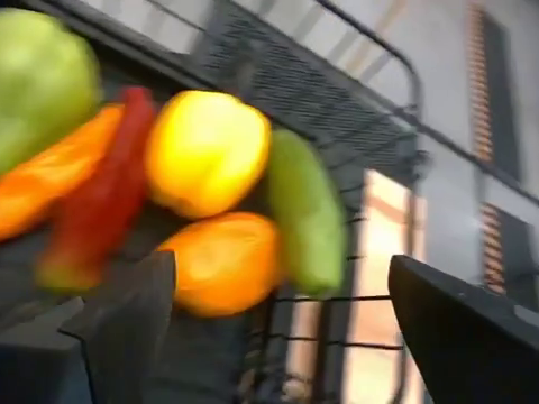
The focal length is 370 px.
Should I advise someone starting from the red chili at (104, 184) to search to the right in the image for the cucumber at (307, 219)?
A: yes
B: no
Answer:
A
If the gripper drifted off the cucumber at (307, 219) and ended up over the yellow pepper at (206, 152), which way did it drift, right or left?
A: left
B: right
Answer:
A
If a printer prints this photo starting from its top edge, which of the carrot at (33, 184) or the green pepper at (9, 91) gets printed first?
A: the green pepper
B: the carrot
Answer:
A
If the image were flipped top to bottom before planning, on which side, right or left, would the red chili at (104, 184) appear?
A: right
B: left
Answer:
B
